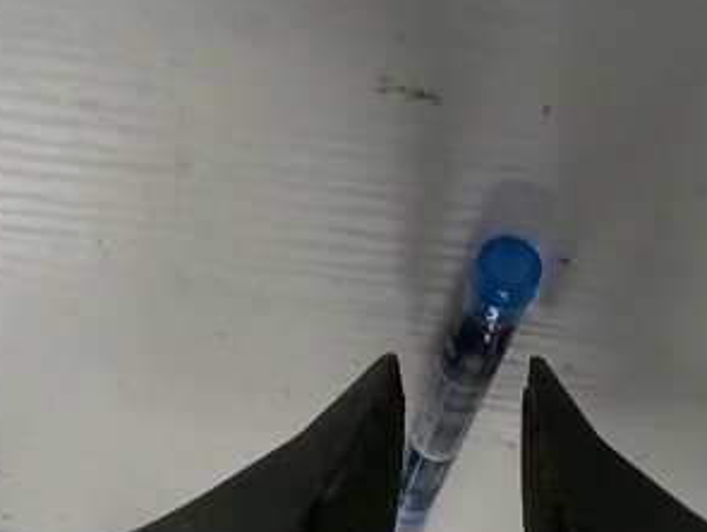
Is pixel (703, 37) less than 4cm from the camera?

No

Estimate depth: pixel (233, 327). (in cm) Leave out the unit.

16.5

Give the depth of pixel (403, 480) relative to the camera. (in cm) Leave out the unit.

19.1

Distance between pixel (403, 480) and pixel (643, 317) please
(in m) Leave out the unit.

0.071

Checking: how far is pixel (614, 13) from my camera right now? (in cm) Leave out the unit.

9.6

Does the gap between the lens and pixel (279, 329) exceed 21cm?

No

